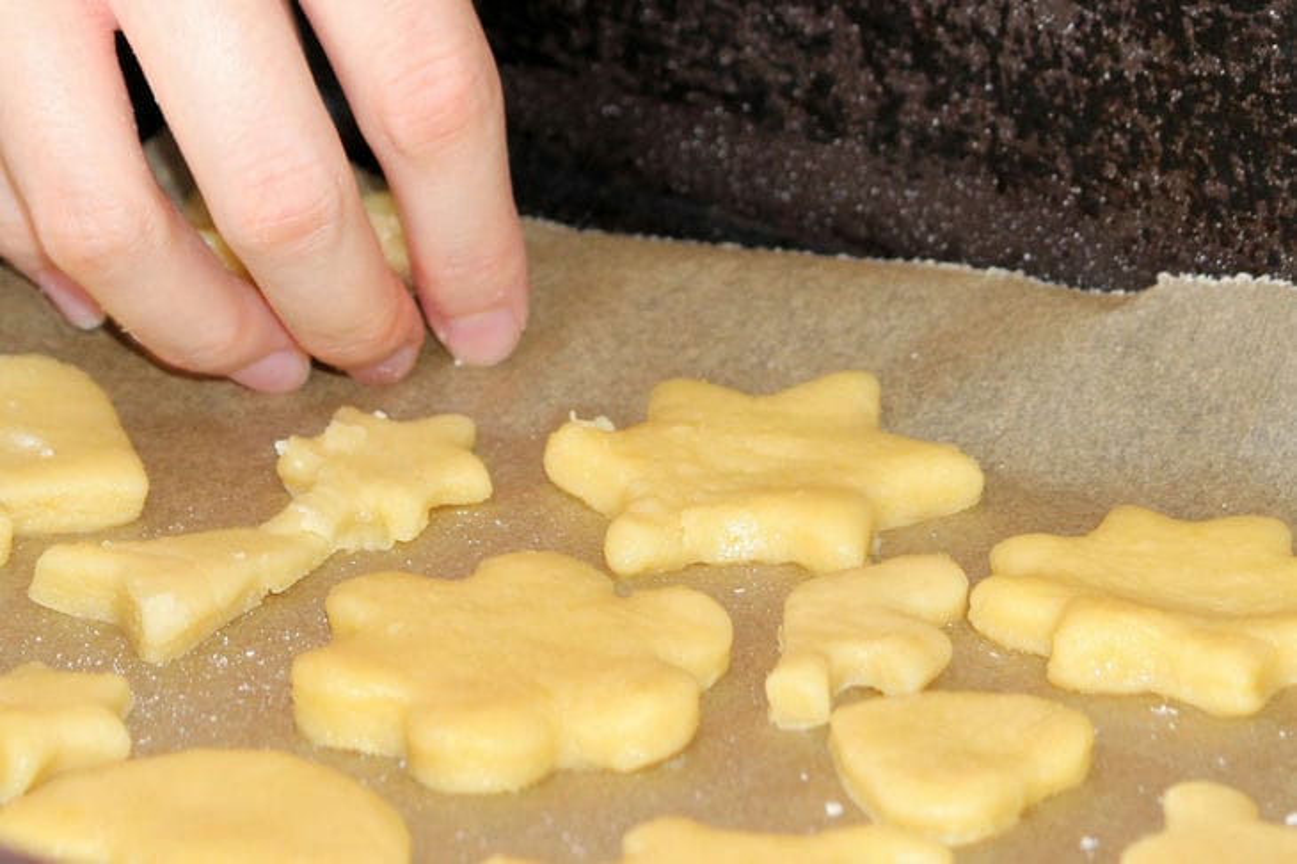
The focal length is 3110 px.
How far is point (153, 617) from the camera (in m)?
0.383
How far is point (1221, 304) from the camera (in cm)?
43.9
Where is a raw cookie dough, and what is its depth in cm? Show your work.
Position in the image: (281, 550)
Endpoints: (39, 603), (473, 436)
Apparent size = √((473 − 39)² + (603 − 436)²) = 465 px
True size ≈ 6.0 cm
Distance from the camera = focal length × true size ÷ apparent size = 3110 × 6.0 ÷ 465 = 40.1 cm
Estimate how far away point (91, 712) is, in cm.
36.7
